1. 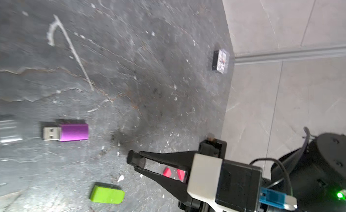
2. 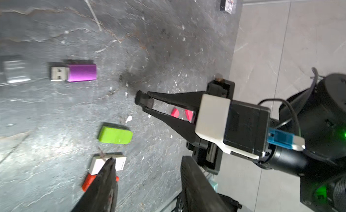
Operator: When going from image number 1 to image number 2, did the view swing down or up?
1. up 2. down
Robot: 2
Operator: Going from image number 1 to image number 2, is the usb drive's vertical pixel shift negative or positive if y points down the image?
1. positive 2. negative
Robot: 2
